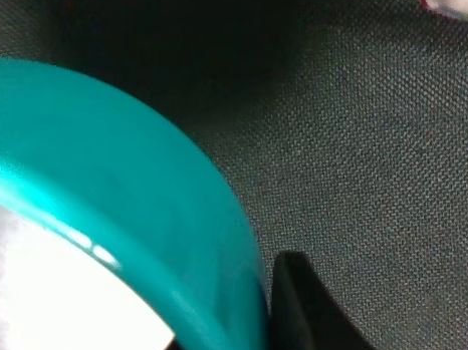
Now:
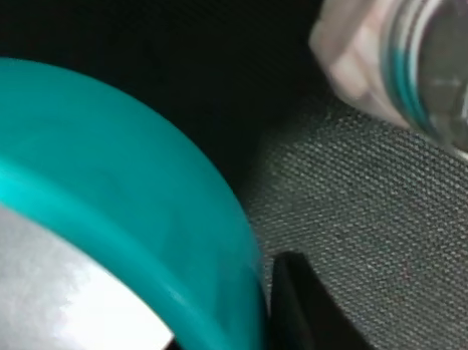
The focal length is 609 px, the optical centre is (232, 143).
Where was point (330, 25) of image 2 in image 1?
out of view
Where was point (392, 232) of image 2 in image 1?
[460, 153]
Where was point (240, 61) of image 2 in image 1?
[361, 2]
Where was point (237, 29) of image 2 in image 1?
out of view
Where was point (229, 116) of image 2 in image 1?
[346, 44]
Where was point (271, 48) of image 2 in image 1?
out of view
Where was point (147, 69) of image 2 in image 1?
[290, 1]
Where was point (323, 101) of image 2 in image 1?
[420, 40]
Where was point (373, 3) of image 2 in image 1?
out of view
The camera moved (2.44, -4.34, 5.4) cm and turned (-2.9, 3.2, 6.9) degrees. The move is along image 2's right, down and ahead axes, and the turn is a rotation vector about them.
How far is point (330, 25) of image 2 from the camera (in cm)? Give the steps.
Match in image 1: out of view, so can't triangulate
Depth by eye ≈ 13.2 cm
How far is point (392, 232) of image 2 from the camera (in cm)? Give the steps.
Match in image 1: (460, 153)
Lens distortion: small
Corrected for the turn = (460, 153) rotated by (2.9, -3.2, -6.9) degrees = (420, 97)
Parallax in y = 97 - 232 = -135 px
Pixels from centre = 97 - 143 = -46 px
Depth = (focal length × move down - pixels from centre × move ahead) / parallax = (609 × (-4.34) - (-46) × 5.4) / (-135) = (-2643.06 - (-248.4)) / (-135) = -2394.66 / (-135) = 17.7 cm
